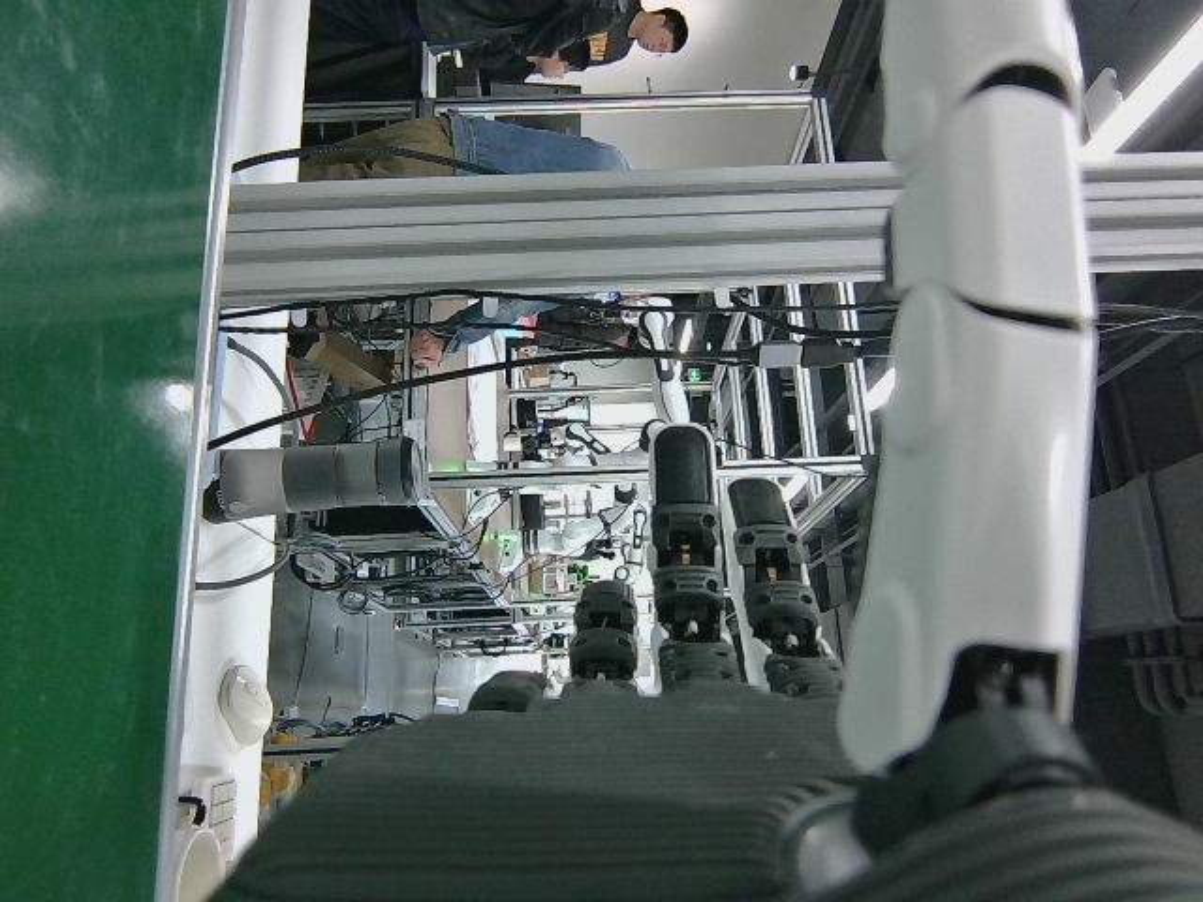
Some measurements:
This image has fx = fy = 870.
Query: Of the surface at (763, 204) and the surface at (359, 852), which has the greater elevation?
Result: surface at (763, 204)
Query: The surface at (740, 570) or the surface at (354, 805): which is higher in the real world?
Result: surface at (740, 570)
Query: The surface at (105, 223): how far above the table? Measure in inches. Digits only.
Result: 0.0
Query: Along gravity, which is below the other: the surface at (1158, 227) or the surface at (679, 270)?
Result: surface at (679, 270)
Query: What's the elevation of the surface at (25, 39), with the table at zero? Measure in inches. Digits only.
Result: 0.0
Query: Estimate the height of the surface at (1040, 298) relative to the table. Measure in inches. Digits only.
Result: 6.1
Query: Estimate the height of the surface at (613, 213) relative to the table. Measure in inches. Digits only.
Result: 6.2
